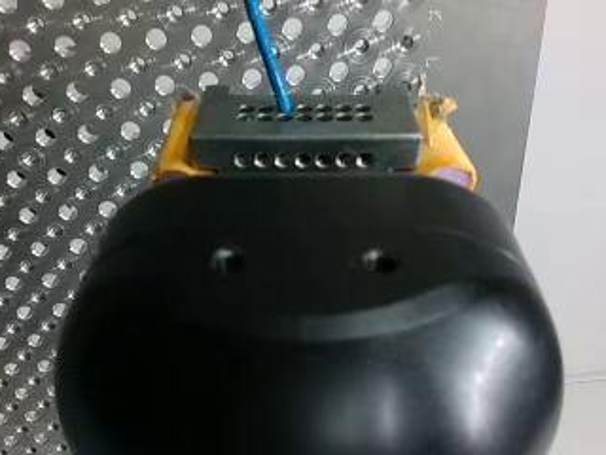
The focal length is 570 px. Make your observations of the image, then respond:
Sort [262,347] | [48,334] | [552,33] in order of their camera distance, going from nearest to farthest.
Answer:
[262,347] → [48,334] → [552,33]

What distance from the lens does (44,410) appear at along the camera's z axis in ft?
1.031

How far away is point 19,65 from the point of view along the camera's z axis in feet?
0.806

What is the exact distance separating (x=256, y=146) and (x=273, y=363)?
0.178 ft

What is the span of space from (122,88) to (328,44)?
0.094m

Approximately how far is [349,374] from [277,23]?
0.214 meters

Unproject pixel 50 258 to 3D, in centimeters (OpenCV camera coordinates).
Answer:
(-12.7, 1.6, 28.0)

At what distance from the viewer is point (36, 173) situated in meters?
0.264

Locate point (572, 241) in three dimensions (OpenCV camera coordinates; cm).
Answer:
(25.5, 1.4, 54.8)

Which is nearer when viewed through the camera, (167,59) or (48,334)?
(167,59)

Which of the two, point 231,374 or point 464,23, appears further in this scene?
point 464,23

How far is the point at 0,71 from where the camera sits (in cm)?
24.6

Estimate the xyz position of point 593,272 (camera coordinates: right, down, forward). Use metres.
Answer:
(0.281, 0.043, 0.562)

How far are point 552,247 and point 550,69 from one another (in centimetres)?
16.5

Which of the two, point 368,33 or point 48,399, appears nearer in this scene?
point 368,33

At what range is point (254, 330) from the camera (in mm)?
64

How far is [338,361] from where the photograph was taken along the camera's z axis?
0.208 feet

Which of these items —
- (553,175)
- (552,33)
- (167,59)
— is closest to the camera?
(167,59)

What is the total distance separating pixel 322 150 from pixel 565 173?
1.571 ft

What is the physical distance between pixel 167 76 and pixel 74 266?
0.107 meters

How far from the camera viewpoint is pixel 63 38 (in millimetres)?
243

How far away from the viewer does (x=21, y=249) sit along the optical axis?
0.277 m

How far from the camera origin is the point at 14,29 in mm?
240
